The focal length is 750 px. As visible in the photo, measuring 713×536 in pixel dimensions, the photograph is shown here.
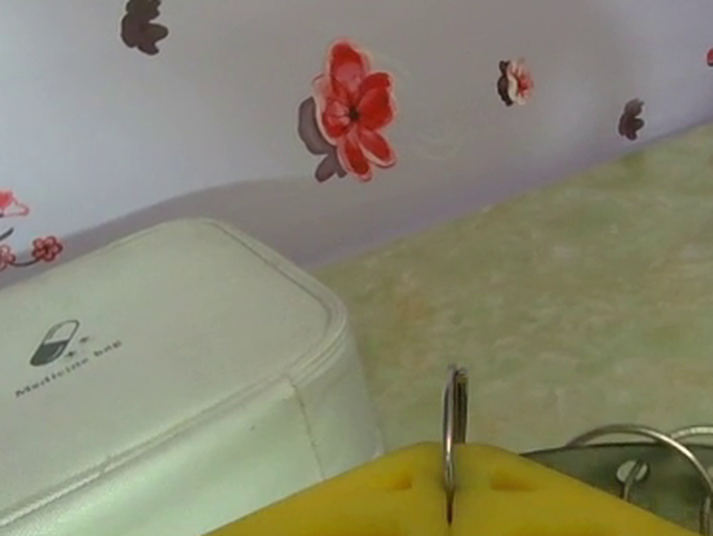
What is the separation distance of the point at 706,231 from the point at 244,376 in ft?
1.25

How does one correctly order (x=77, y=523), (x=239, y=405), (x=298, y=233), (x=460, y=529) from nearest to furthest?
(x=460, y=529), (x=77, y=523), (x=239, y=405), (x=298, y=233)

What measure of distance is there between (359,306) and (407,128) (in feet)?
0.57

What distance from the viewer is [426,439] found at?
44.2cm

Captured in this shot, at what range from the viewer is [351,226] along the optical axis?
0.67 m

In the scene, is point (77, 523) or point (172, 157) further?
point (172, 157)

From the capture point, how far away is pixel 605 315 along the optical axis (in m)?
0.49

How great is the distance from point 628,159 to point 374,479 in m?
0.68

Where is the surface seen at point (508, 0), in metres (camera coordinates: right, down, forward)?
(0.133, -0.235, 0.633)

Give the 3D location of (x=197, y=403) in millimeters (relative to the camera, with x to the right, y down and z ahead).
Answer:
(-70, 60, 351)

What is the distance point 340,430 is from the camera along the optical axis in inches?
15.04

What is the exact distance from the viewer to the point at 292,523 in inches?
2.92

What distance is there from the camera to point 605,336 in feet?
1.54

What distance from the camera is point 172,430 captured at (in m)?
0.34

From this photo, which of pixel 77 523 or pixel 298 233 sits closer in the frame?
pixel 77 523

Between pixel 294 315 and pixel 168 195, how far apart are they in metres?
0.25

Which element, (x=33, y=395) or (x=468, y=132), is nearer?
(x=33, y=395)

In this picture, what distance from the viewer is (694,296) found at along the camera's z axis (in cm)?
48.3

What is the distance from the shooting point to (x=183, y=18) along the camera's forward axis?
558mm

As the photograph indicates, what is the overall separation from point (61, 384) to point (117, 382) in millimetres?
30

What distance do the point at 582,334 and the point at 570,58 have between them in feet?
1.04

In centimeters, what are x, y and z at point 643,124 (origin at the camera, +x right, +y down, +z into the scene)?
(29.4, -14.6, 73.1)

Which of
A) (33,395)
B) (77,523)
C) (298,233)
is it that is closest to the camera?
(77,523)
